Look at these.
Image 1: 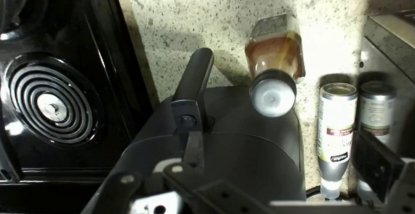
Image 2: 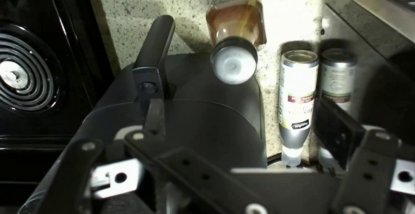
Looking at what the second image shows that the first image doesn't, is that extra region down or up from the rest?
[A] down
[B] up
A
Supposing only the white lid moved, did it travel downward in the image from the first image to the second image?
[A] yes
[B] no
B
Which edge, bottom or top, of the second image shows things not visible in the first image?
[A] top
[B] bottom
B
